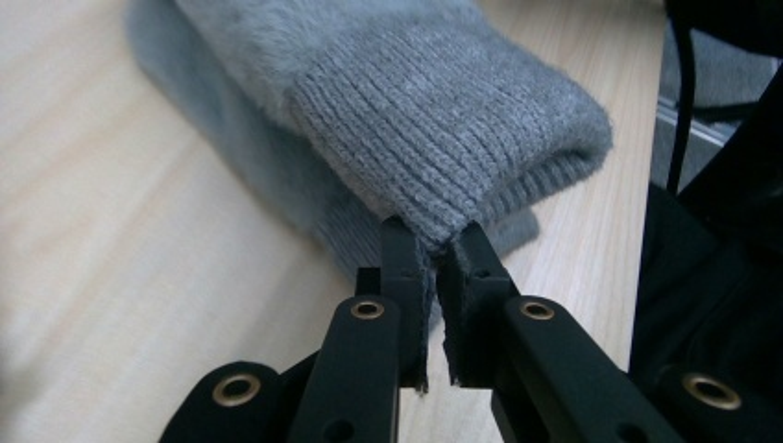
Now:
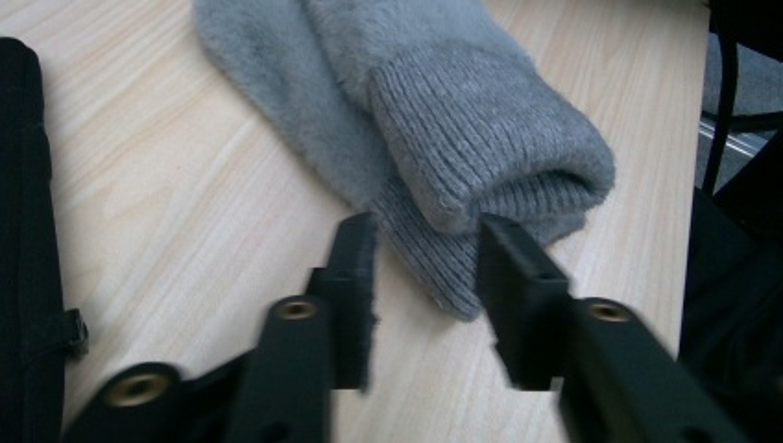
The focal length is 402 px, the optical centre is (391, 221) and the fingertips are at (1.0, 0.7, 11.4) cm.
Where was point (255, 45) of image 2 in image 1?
[190, 64]
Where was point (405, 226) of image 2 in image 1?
[349, 250]
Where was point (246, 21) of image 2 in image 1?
[181, 40]
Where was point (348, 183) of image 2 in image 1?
[289, 207]
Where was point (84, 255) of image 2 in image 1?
out of view
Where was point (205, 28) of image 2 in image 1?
[138, 46]
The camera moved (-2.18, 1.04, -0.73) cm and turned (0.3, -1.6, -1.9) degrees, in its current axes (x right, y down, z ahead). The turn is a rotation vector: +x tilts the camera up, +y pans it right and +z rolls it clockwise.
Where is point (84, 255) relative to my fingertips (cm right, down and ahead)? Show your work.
In image 1: out of view, so can't triangulate
Estimated depth ≈ 16.0 cm
Right of the camera ≈ -12.4 cm
Down from the camera ≈ 1.4 cm
Offset = (right, down, depth) - fingertips = (-12.4, 1.4, 16.0) - (1.0, 0.7, 11.4) = (-13.4, 0.7, 4.6) cm
Between the fingers? no
